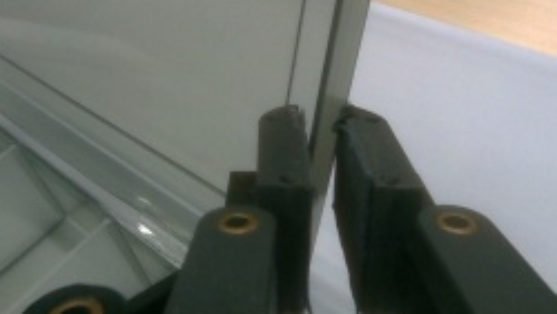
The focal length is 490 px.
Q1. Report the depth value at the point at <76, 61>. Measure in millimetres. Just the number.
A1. 152

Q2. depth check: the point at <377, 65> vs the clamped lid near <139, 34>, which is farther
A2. point at <377, 65>

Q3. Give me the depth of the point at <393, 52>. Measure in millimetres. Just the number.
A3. 233

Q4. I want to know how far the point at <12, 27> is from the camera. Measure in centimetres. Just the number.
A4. 17.0

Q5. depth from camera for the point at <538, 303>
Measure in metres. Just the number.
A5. 0.053

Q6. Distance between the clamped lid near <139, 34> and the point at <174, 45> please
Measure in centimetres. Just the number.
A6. 1.5

